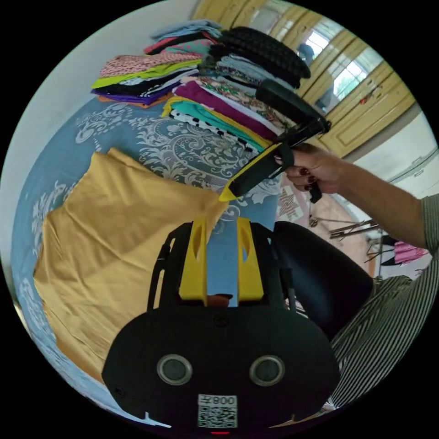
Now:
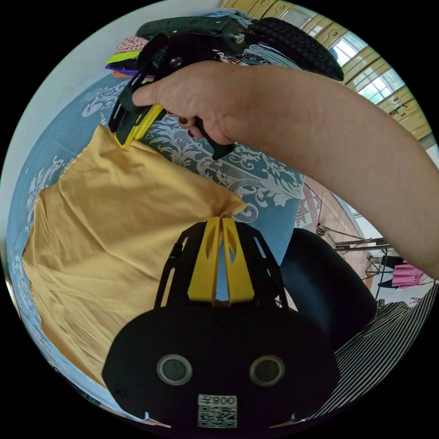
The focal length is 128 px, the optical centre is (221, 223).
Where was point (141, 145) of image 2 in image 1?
[136, 168]
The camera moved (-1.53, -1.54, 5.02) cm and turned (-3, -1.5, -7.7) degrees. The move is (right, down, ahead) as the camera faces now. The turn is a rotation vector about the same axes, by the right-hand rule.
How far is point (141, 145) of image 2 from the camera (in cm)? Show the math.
Match in image 1: (136, 168)
Lens distortion: too large to triangulate
Estimated depth ≈ 20.6 cm
